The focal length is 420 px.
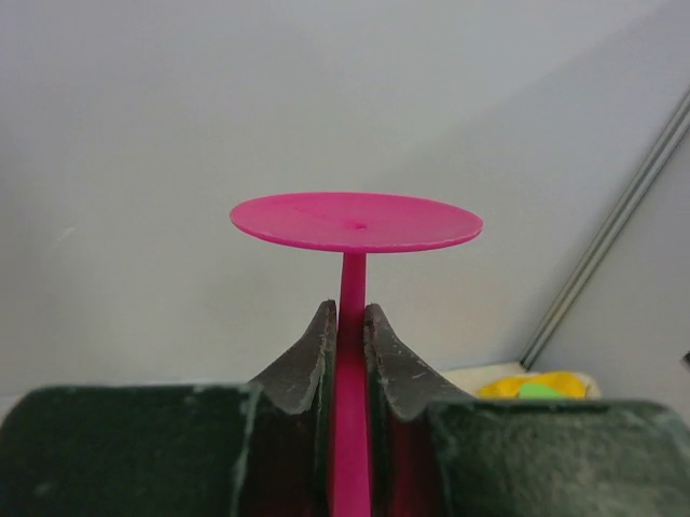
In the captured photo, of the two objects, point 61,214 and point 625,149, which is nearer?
point 61,214

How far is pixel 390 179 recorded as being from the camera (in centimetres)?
59.9

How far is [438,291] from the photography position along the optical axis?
77.8cm

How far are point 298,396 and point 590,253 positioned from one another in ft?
3.234

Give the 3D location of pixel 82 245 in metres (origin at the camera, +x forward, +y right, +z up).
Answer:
(0.474, -0.304, 0.016)

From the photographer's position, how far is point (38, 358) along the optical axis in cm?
52.2

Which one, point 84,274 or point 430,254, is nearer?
point 84,274

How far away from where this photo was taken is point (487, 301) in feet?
2.819

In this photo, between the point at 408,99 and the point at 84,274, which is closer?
the point at 84,274

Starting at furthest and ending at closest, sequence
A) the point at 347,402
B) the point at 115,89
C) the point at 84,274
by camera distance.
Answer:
the point at 84,274
the point at 115,89
the point at 347,402

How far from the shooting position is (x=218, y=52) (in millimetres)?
425

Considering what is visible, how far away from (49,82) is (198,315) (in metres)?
0.324

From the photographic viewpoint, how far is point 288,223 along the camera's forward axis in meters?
0.123

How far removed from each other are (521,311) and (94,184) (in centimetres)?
83.8

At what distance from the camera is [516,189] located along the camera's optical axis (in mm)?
718

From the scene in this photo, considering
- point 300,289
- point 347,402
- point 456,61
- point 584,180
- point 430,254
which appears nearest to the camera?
point 347,402

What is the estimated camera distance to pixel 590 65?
0.636m

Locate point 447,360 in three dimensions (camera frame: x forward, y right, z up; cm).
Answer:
(91.3, 21.2, -22.0)

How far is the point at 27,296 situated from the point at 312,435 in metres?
0.547

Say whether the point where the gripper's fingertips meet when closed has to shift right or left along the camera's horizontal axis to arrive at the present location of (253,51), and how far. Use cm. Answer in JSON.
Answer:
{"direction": "left", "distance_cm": 10.2}

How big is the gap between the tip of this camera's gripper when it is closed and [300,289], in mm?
499

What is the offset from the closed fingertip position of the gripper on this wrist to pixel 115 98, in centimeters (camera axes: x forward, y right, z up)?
(26.2, -23.2, 17.8)

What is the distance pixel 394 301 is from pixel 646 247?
20.67 inches

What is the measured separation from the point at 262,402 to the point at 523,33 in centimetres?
65.3

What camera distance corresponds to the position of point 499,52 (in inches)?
22.00

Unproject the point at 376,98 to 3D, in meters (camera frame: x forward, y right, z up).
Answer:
(0.524, 0.033, 0.200)

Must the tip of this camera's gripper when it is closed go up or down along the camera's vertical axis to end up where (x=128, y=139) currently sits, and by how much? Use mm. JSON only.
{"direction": "up", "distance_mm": 144}
